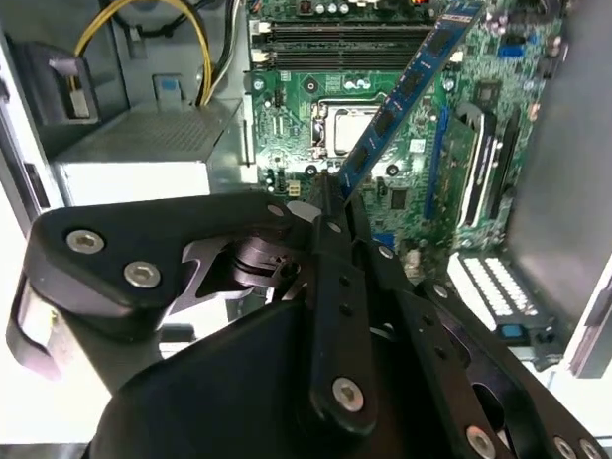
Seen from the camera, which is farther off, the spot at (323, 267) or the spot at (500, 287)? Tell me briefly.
The spot at (500, 287), by depth.
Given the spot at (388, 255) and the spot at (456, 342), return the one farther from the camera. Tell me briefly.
It would be the spot at (388, 255).
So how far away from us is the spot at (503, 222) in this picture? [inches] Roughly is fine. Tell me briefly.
Roughly 15 inches.
